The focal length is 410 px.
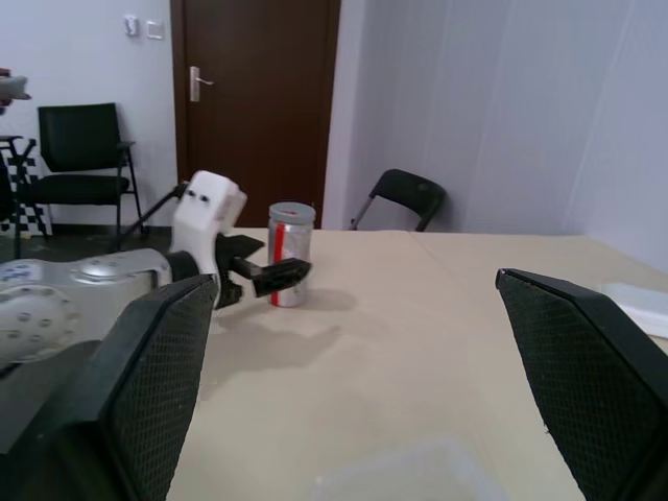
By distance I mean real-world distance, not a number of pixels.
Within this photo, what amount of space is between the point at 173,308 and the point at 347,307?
404 millimetres

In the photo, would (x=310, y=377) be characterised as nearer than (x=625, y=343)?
No

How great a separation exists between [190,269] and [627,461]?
1.044ft

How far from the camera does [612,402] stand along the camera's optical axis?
6.4 cm

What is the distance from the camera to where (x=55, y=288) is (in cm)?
25.9

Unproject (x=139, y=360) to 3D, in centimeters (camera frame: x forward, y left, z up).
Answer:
(6.3, 2.9, -1.8)

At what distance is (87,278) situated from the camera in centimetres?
27.7

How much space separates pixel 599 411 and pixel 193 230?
32.1 cm

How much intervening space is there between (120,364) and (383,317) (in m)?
0.415

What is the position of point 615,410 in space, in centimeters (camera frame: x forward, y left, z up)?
(6.3, -4.6, -2.6)

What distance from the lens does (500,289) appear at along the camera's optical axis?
104 millimetres

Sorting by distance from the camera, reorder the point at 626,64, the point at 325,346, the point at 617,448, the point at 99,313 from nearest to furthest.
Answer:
1. the point at 617,448
2. the point at 99,313
3. the point at 325,346
4. the point at 626,64

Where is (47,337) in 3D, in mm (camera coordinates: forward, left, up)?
(257, 175, -59)

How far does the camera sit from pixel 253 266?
1.263ft

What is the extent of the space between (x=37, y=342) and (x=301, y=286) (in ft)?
0.851

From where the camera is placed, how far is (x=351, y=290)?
51.2cm

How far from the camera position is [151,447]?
0.215 feet

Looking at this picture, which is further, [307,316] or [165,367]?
[307,316]

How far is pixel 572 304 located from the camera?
0.244ft

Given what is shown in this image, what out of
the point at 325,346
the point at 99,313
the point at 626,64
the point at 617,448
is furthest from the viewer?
the point at 626,64

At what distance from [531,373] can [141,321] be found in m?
0.080

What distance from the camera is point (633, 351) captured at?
0.063 m

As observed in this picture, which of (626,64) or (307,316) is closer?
(307,316)
